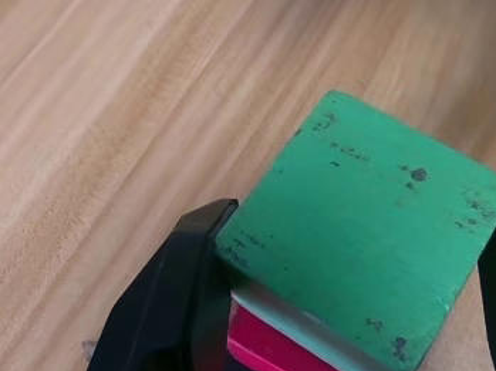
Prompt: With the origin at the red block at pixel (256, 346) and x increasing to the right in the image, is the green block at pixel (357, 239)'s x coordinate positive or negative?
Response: Positive

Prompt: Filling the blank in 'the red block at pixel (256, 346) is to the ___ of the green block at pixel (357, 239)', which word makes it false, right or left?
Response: Right

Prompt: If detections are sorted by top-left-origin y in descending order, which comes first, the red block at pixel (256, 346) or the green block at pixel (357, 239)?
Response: The red block

